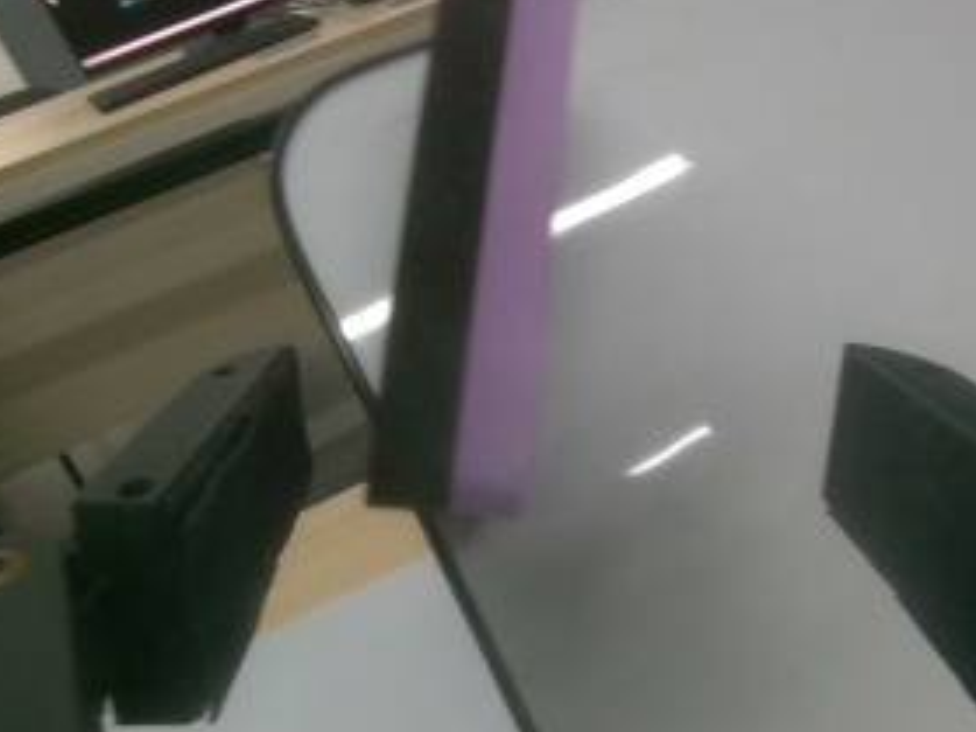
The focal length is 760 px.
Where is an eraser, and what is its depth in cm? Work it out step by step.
Position in the image: (474, 239)
Edges: (404, 230), (547, 248)
Apparent span = sqrt((547 - 404)**2 + (248 - 230)**2) = 144 px
Physical span ~ 2.7 cm
Depth = focal length * physical span / apparent span = 760 * 2.7 / 144 = 14.2 cm
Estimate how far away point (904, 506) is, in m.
0.084
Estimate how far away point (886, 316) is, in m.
0.202
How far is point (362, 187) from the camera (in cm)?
19.3
